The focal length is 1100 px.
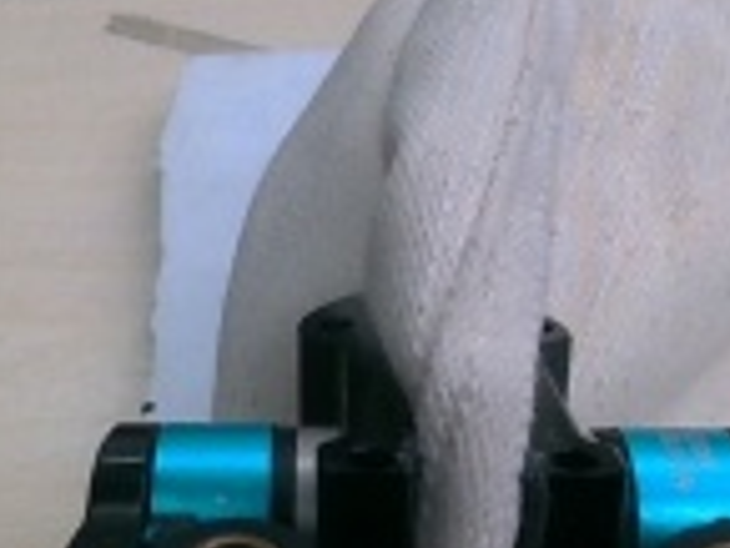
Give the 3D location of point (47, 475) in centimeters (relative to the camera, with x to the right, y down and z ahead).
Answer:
(-7.6, 4.8, 25.7)

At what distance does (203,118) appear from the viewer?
31.9 centimetres

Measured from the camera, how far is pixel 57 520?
0.248 metres

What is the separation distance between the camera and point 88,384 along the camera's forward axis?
276mm

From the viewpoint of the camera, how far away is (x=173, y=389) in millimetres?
258

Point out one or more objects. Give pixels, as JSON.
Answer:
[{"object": "hat", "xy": [657, 163]}]

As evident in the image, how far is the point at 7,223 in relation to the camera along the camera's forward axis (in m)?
0.316

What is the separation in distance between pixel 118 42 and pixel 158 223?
0.092m

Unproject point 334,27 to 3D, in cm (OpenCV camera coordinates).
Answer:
(-1.1, -8.5, 38.4)

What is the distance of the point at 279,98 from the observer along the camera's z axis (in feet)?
1.065

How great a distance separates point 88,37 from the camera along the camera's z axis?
381 mm

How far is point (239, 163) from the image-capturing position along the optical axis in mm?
306
